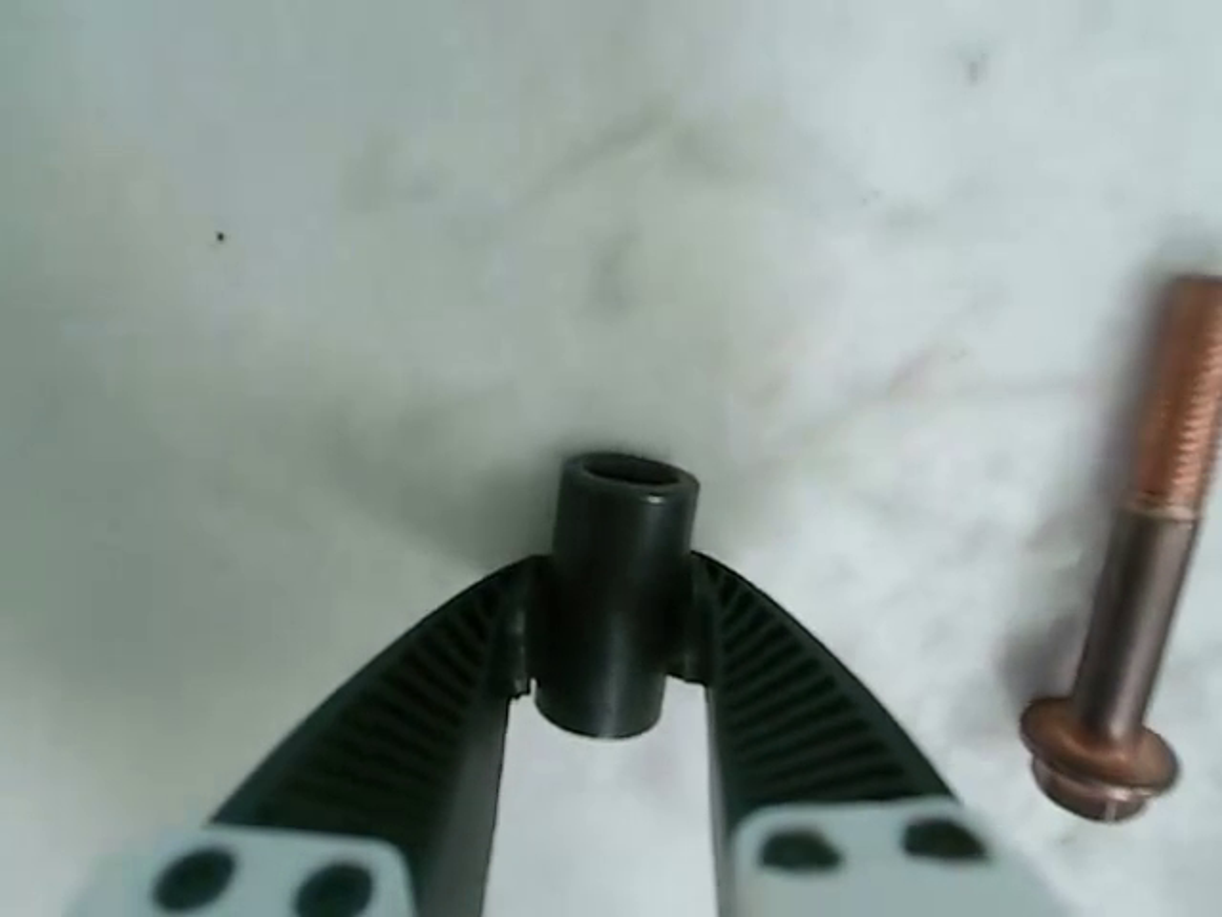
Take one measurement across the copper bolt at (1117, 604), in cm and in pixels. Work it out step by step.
Physical span ≈ 6.8 cm
Endpoints: (1090, 818), (1155, 319)
Span in the image = √((1155 - 1090)² + (818 - 319)²) = 503 px
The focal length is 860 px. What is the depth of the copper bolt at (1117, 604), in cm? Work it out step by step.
Distance from the camera = focal length × physical span / span in the image = 860 × 6.8 / 503 = 11.6 cm
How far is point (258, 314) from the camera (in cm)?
11.1
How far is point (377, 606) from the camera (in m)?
0.127
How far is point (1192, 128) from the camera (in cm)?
9.8
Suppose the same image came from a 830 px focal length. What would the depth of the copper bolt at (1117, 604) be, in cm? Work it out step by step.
Distance from the camera = focal length × physical span / span in the image = 830 × 6.8 / 503 = 11.2 cm
